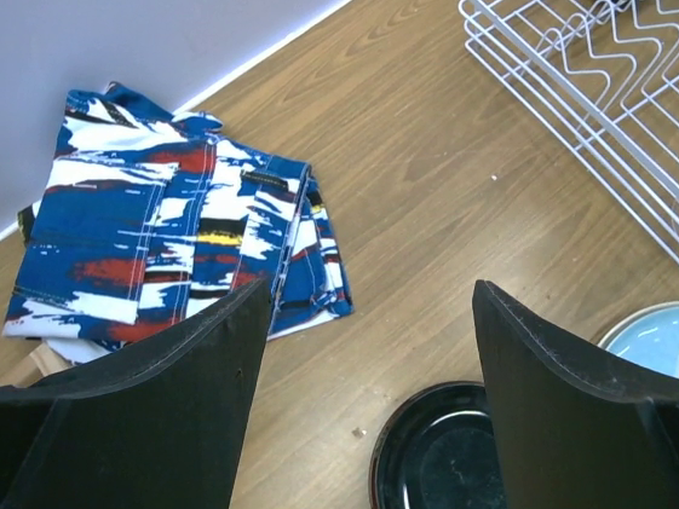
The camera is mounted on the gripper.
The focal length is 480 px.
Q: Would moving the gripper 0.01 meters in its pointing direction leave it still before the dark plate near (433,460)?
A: Yep
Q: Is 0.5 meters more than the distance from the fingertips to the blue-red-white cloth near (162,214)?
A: Yep
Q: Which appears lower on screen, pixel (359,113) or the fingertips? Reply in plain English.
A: The fingertips are lower in the image.
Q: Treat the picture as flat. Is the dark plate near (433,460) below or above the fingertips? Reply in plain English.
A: In the picture, the dark plate near (433,460) is below the fingertips.
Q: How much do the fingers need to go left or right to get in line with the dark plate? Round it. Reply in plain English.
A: Around 0.04 meters to the right.
